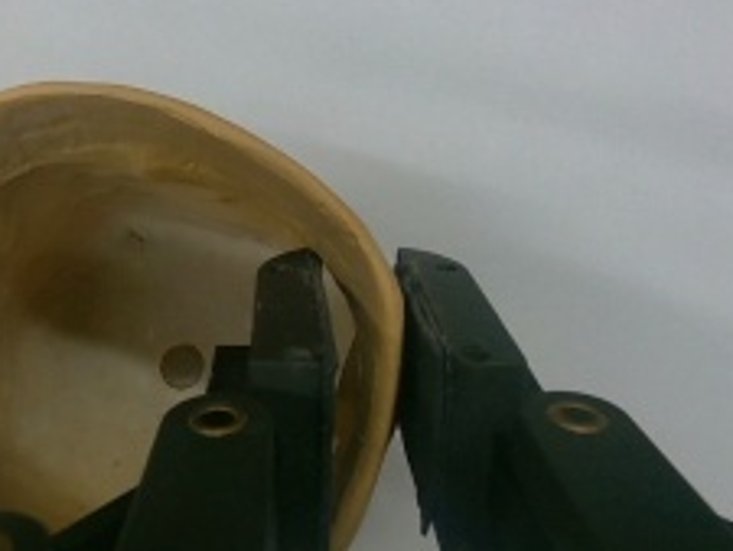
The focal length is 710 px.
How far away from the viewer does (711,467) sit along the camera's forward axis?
0.498 ft

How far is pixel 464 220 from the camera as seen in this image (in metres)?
0.169

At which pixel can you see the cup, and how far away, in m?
[96,301], 0.129 m

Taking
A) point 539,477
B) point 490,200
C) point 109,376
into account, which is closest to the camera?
point 539,477

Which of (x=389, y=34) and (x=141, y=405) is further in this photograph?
(x=389, y=34)

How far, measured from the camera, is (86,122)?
0.078 meters

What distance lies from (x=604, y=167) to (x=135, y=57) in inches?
4.86

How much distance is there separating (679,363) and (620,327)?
0.014m

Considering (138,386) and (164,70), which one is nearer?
(138,386)

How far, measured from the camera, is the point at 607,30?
0.184 m

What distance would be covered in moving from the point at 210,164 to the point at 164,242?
0.054 metres

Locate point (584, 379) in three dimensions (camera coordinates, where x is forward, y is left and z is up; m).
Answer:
(0.158, -0.046, -0.022)

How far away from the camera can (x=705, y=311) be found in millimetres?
162

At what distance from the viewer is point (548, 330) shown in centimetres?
16.1

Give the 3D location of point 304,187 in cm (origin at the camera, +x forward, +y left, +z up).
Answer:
(7.8, 0.7, 1.0)

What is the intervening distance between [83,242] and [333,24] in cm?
10.1

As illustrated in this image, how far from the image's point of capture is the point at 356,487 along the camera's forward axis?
0.283 ft

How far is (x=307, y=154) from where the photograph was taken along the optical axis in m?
0.175
